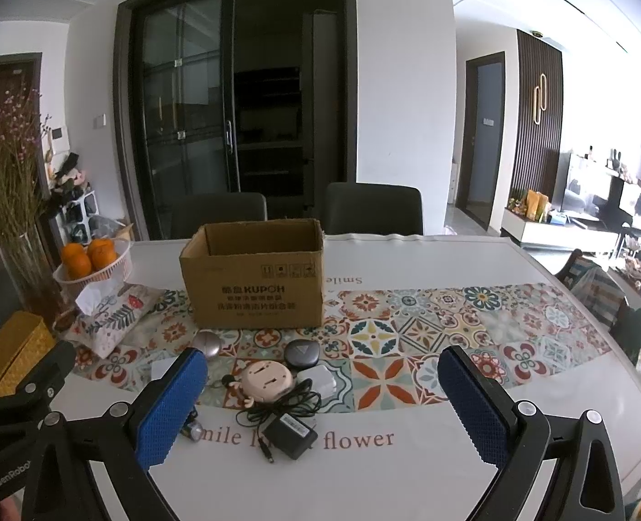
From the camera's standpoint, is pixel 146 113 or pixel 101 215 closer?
pixel 146 113

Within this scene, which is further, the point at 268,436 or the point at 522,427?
the point at 268,436

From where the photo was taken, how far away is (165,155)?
1.59 metres

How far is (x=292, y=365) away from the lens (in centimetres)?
39.2

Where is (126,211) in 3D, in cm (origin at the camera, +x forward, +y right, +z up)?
(164.1, -138.5, 36.4)

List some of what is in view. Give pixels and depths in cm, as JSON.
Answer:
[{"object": "dark round case", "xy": [301, 352], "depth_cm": 40.4}, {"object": "white tabletop", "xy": [363, 492], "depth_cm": 23.2}, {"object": "open cardboard box", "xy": [257, 274], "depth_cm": 42.0}, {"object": "white charger", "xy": [324, 380], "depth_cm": 35.4}, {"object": "pink round gadget", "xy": [268, 381], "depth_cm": 34.5}]

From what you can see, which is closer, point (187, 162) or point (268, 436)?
point (268, 436)

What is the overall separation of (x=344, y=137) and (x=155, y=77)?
1.34m

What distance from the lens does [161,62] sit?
1.27 meters

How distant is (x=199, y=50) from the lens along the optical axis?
1.26 metres

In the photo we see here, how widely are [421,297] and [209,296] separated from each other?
0.42m

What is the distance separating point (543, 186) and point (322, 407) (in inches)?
126.48

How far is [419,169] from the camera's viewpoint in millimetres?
1555

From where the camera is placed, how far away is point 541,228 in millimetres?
2056

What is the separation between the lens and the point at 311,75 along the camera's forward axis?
148.9 centimetres

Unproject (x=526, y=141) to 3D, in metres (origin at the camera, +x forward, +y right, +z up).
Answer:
(2.047, 2.032, 1.200)

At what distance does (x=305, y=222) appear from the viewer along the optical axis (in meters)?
0.54

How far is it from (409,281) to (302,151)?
1.38 metres
